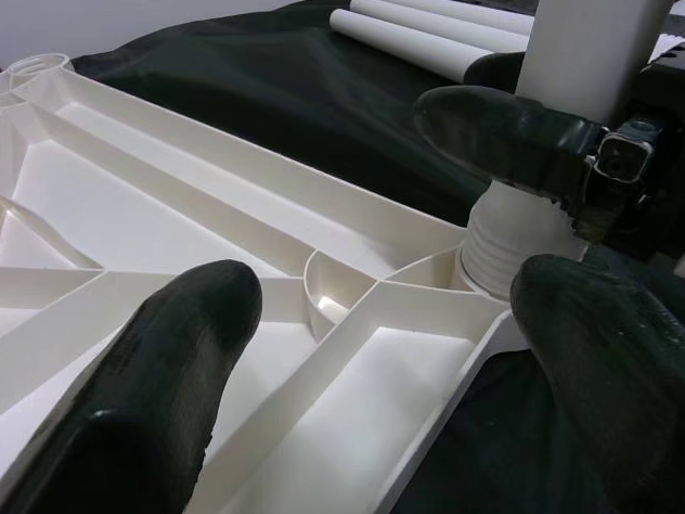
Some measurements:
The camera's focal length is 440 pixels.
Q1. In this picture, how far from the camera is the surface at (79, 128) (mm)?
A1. 334

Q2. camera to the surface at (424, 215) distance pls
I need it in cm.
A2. 22.6

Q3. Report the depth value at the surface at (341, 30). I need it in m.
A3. 0.530

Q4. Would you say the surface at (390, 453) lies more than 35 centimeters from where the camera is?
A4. No.

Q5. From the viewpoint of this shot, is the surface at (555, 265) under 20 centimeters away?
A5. Yes.

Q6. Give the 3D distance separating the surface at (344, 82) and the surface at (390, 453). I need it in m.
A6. 0.374

